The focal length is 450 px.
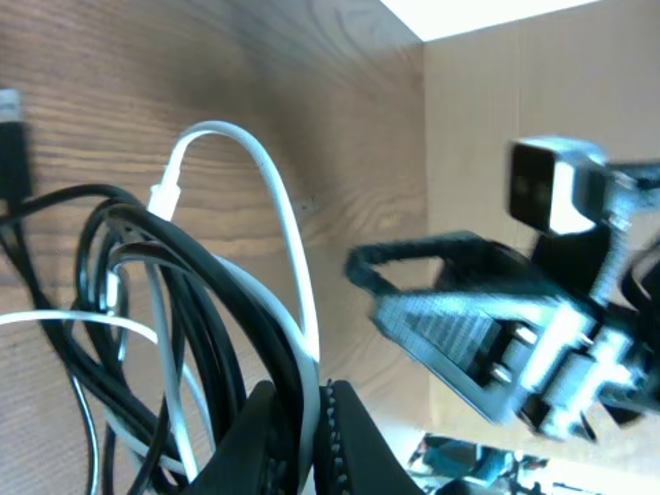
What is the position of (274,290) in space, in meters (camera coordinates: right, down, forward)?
(-0.056, 0.043, 0.448)

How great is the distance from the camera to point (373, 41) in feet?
2.190

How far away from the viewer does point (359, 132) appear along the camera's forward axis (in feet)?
2.053

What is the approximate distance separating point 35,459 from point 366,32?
2.068ft

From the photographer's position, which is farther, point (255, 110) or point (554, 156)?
point (255, 110)

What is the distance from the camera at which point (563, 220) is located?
0.699ft

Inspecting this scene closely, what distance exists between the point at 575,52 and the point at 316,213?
575 millimetres

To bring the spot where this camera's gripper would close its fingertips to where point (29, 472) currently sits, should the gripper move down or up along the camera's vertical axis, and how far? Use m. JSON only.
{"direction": "down", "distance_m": 0.091}

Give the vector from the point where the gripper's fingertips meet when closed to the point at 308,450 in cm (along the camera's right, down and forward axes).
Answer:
(0.2, 0.2, -1.6)

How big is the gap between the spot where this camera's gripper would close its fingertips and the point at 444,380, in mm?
123

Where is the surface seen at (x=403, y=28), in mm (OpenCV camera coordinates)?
(128, -385, 789)

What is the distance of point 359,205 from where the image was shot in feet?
2.067

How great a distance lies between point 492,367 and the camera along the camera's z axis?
0.204 m

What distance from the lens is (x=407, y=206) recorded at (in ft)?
2.677

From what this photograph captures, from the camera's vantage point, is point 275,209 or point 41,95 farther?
point 275,209

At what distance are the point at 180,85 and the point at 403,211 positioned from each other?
53.1 centimetres

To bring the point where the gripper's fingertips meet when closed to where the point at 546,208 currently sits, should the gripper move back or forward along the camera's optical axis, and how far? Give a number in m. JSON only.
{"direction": "forward", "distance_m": 0.122}

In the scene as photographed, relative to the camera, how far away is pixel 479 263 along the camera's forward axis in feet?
0.832

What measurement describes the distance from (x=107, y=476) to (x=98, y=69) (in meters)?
0.255

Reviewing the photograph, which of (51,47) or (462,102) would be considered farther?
(462,102)

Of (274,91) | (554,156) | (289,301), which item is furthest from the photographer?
(289,301)

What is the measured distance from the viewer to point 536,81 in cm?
80.3

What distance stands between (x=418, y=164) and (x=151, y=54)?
637 millimetres

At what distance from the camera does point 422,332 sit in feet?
0.645

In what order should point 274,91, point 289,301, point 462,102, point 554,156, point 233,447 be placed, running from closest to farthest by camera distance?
point 233,447 → point 554,156 → point 274,91 → point 289,301 → point 462,102

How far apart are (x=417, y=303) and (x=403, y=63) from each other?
2.289 ft

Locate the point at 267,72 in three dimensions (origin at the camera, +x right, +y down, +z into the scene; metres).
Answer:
(-0.061, -0.170, 0.429)
